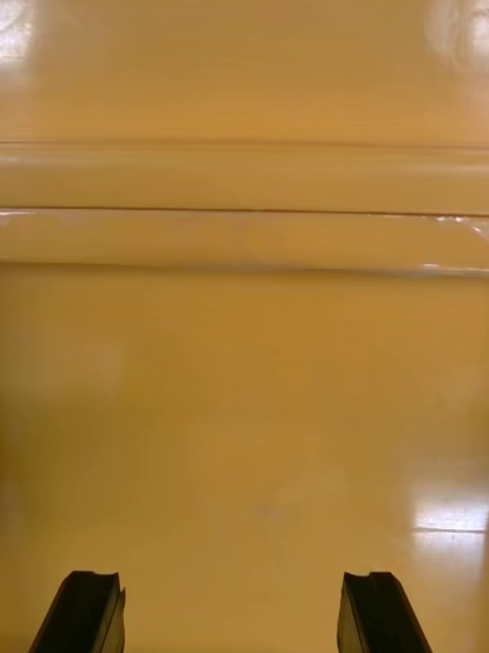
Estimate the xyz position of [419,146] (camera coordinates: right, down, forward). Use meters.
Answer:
(0.065, -0.067, 0.188)

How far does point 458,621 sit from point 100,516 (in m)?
0.195

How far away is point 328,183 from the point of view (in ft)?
0.428

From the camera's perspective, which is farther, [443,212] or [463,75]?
[463,75]

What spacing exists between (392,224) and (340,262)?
1.6 centimetres

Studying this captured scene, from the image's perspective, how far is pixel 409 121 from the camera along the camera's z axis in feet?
0.609

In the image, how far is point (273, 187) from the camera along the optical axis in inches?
5.16

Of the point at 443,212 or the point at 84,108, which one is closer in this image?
the point at 443,212

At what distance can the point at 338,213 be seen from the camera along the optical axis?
0.435ft

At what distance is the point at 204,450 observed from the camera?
0.229 m

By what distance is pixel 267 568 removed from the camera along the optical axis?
0.814 ft

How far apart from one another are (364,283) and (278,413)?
69 mm

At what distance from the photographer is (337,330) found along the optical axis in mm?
210

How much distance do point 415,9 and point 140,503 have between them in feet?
0.771

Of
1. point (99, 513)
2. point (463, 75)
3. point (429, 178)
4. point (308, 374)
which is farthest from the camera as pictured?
point (99, 513)

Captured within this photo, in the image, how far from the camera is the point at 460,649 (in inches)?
10.24

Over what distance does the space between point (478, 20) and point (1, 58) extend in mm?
171

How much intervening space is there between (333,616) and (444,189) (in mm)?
228

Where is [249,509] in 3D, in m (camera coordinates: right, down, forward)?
(0.002, 0.090, 0.238)

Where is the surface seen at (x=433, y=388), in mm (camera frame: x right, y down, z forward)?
(82, 27, 216)

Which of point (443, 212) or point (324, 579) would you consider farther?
point (324, 579)

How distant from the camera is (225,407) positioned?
222mm

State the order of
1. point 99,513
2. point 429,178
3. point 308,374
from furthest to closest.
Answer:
point 99,513 > point 308,374 > point 429,178
